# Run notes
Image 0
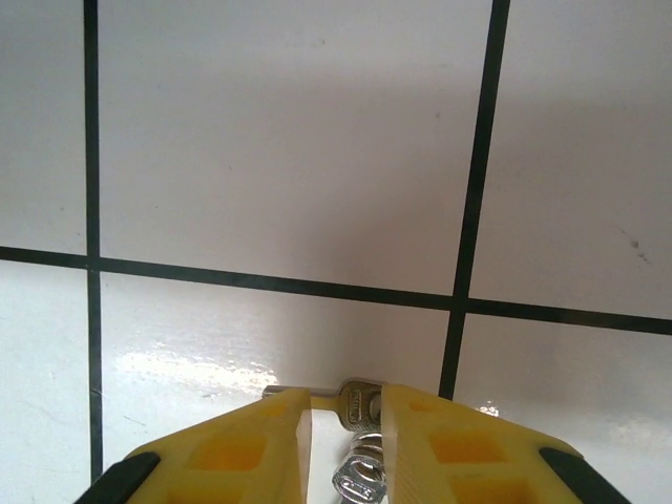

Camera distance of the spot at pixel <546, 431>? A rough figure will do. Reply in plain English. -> The scene depth at the spot at pixel <546, 431> is 4 inches.
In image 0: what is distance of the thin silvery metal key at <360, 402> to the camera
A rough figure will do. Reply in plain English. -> The distance between the camera and the thin silvery metal key at <360, 402> comes out to 4 inches.
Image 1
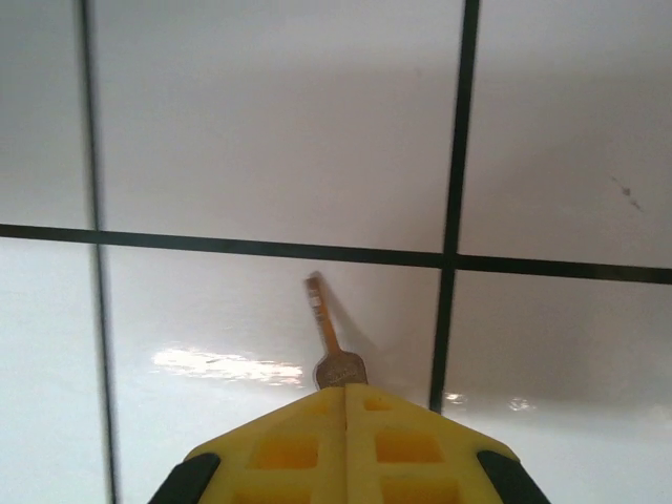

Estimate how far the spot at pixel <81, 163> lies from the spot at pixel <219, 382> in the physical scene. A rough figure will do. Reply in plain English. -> The spot at pixel <81, 163> lies at a distance from the spot at pixel <219, 382> of about 3 inches.
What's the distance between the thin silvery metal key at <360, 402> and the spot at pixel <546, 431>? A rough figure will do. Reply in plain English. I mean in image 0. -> The segment joining the thin silvery metal key at <360, 402> and the spot at pixel <546, 431> has a length of 2 inches.
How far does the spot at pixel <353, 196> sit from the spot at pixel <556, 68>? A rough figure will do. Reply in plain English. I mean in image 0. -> The distance separating the spot at pixel <556, 68> and the spot at pixel <353, 196> is roughly 2 inches.
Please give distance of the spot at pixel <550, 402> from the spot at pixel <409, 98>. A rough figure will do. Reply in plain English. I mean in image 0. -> Straight-line distance, the spot at pixel <550, 402> to the spot at pixel <409, 98>: 3 inches.
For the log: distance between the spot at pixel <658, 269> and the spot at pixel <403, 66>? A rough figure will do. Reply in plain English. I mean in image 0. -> The distance from the spot at pixel <658, 269> to the spot at pixel <403, 66> is 3 inches.
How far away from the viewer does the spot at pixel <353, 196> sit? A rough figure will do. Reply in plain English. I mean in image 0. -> The distance from the camera to the spot at pixel <353, 196> is 4 inches.
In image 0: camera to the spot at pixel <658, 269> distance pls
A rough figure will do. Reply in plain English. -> The spot at pixel <658, 269> appears at a camera distance of 4 inches.
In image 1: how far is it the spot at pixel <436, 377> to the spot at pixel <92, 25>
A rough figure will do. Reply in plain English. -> From the spot at pixel <436, 377> to the spot at pixel <92, 25> it is 5 inches.
